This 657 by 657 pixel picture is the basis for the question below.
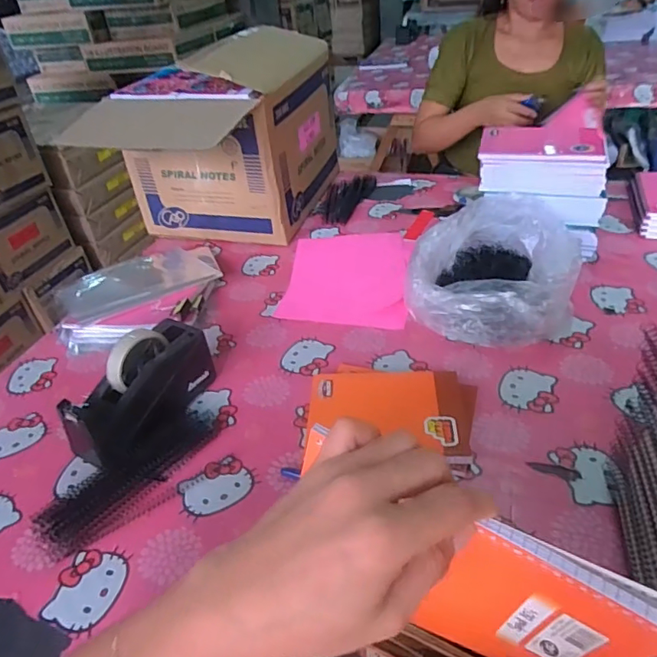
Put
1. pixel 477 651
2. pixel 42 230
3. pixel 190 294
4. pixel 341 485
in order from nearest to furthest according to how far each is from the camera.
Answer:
pixel 341 485, pixel 477 651, pixel 190 294, pixel 42 230

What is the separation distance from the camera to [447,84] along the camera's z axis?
133.7 cm

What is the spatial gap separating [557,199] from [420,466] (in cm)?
80.4

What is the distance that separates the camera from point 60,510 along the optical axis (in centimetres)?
59.6

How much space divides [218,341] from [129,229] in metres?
2.085

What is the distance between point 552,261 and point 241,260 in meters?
0.597

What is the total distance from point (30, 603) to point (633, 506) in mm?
611

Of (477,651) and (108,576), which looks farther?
(108,576)

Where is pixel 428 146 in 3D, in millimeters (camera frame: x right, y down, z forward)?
(268, -487, 1386)

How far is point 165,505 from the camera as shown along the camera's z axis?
60.3cm

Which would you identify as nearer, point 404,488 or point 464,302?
point 404,488

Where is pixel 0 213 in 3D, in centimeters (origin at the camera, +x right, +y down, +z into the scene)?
(-127.2, -44.7, 200.5)

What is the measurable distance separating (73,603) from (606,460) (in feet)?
1.957

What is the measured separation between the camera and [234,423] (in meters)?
0.705

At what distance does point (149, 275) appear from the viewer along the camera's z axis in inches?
44.79

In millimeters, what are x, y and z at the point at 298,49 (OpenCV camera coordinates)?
(-67, -622, 1153)

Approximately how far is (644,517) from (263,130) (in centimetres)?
82.4

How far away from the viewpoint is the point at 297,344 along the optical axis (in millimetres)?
828

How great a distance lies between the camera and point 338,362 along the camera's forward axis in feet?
2.580

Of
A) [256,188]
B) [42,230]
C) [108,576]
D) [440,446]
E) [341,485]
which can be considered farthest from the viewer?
[42,230]

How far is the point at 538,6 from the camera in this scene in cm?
127.2

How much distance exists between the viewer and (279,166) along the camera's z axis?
101.9cm
